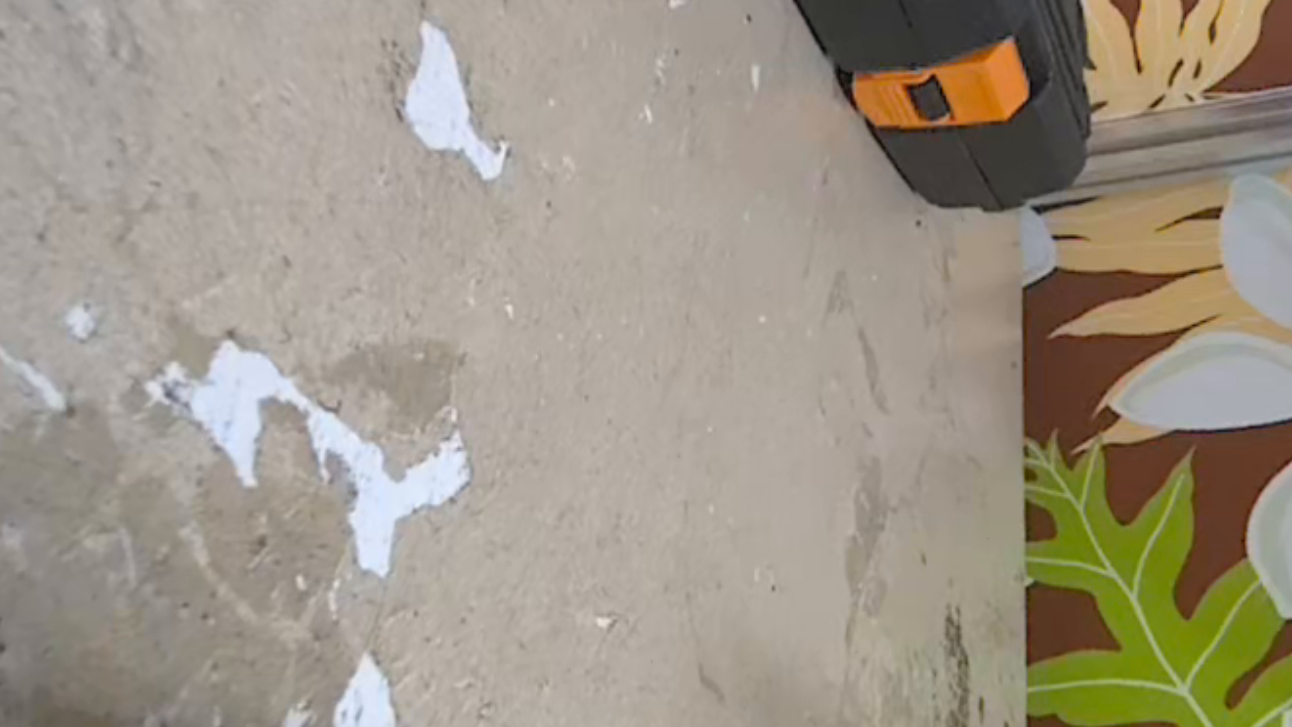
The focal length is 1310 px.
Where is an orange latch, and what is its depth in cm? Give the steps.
Pixel: (970, 90)
Endpoints: (865, 114), (1027, 74)
Apparent size = sqrt((1027 - 865)^2 + (114 - 74)^2) = 167 px
Physical size ≈ 5.5 cm
Depth = focal length * physical size / apparent size = 1310 * 5.5 / 167 = 43.1 cm
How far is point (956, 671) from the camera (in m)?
0.538
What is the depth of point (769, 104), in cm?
38.1
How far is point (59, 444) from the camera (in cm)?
15.0
